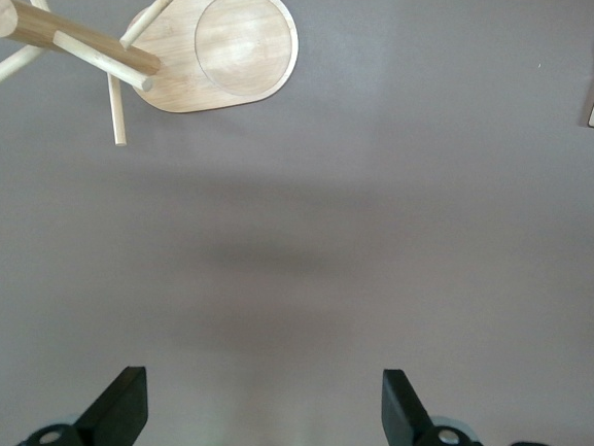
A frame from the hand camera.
1. Tell me how far into the scene the spot at x=484, y=152 sits, measured from the camera.
[A] 1962 mm [B] 546 mm [C] 3717 mm [D] 1035 mm
[B]
2. does the camera sit more than 300 mm from the rack near x=221, y=47
[A] Yes [B] No
[A]
3. How much distance separates the camera from the spot at x=490, y=406?
[A] 667 mm [B] 1199 mm
[A]
4. What depth would a depth sensor at the camera report for the spot at x=167, y=39?
[A] 2109 mm [B] 234 mm [C] 1013 mm [D] 486 mm
[D]
5. For this image, determine the depth of the spot at x=456, y=238.
[A] 580 mm [B] 879 mm
[A]
6. Please report the distance between the lens and the spot at x=2, y=156.
[A] 264 mm [B] 132 mm [C] 66 mm [D] 526 mm
[D]
7. The spot at x=205, y=206 — depth?
[A] 140 mm [B] 1105 mm [C] 279 mm [D] 556 mm
[D]
8. Guess how far the spot at x=554, y=157 is from the lens.
[A] 551 mm [B] 362 mm
[A]
